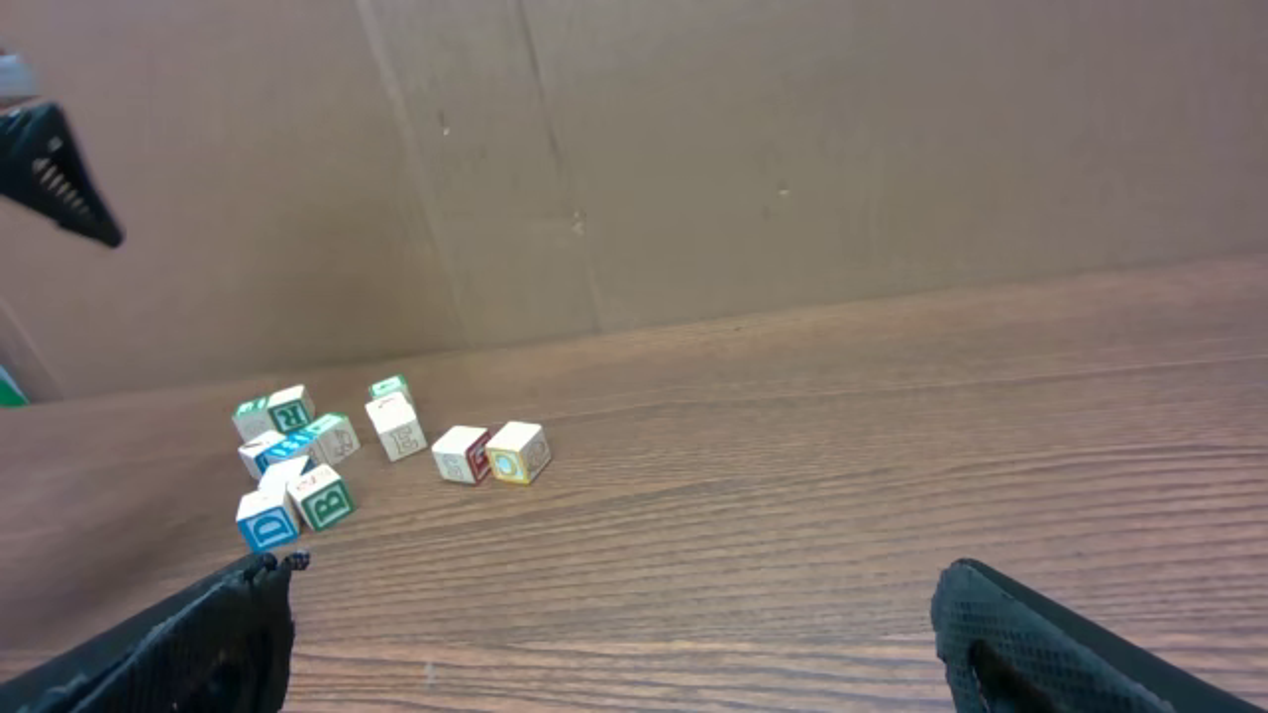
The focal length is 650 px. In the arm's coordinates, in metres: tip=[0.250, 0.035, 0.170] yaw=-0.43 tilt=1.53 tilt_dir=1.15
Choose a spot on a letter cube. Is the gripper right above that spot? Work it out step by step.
Letter cube: at (518, 448)
Spot straight below the gripper: below the image
Gap right in the image ≈ -0.109 m
Gap up in the image ≈ 0.288 m
Image right, in the arm's axes = (cos(yaw), sin(yaw)) = (cos(-0.43), sin(-0.43)) = (0.909, -0.417)
Image up, in the arm's axes = (-sin(yaw), cos(yaw)) = (0.417, 0.909)
Move = gap right × image right + gap up × image up = -0.109 × (0.909, -0.417) + 0.288 × (0.417, 0.909) = (0.021, 0.307) m
New position = tip + move = (0.250, 0.035) + (0.021, 0.307) = (0.271, 0.342) m
Distance to move = √(0.021² + 0.307²) = 0.308 m
Lined up (within 0.02 m)? 0.308 ≥ 0.02, so no
